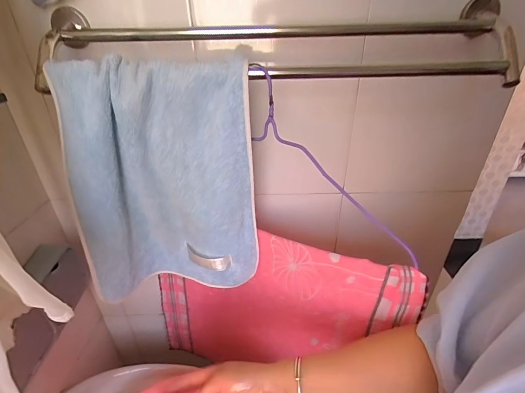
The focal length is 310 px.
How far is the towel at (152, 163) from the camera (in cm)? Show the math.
Edges: (118, 56), (118, 302)
Physical size ≈ 35.9 cm
Size in the image = 302 - 56 = 246 px
Distance = focal length * physical size / size in the image = 310 * 35.9 / 246 = 45.2 cm
